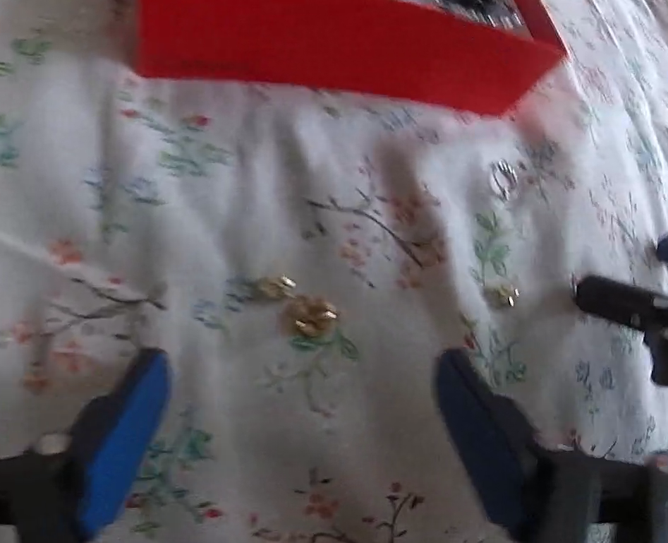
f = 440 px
> Estimate the distance that separates pixel (451, 27) and pixel (53, 97). (Unit: millimetres) A rough figure will do.
Somewhere around 154 mm.
> Given pixel (631, 92) and pixel (451, 27), return the one closer to the camera.
Pixel (451, 27), it seems.
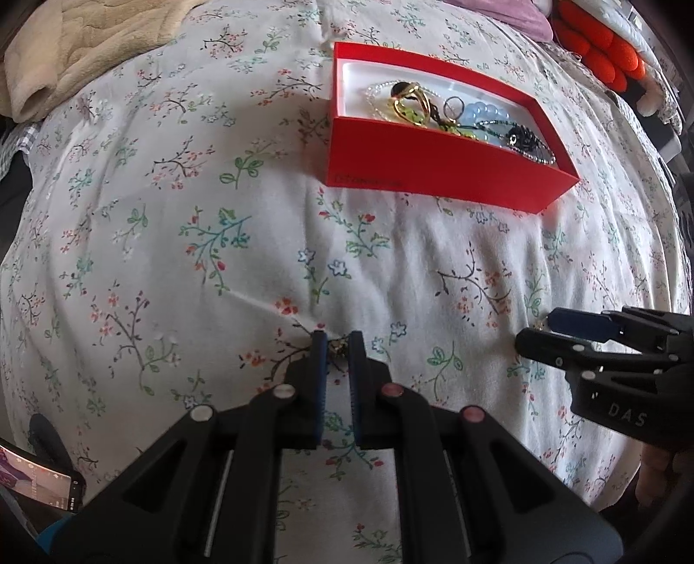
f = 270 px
> Estimate the distance that separates pixel (398, 182) and pixel (199, 136). (Unit: millimetres) A rough figure will do.
Somewhere around 150 mm.
> Given pixel (140, 300) and pixel (199, 136), return the one closer to the camera.
Pixel (140, 300), it seems.
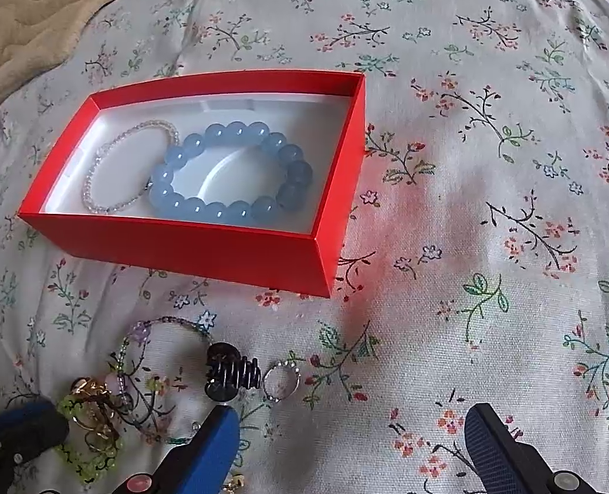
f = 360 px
> Estimate the distance that separates pixel (280, 329) and pixel (471, 127). (Unit: millimetres) A rough figure will do.
Somewhere around 158 mm.
> Given pixel (290, 48) and pixel (540, 139), return the one closer to the camera.
Pixel (540, 139), it seems.
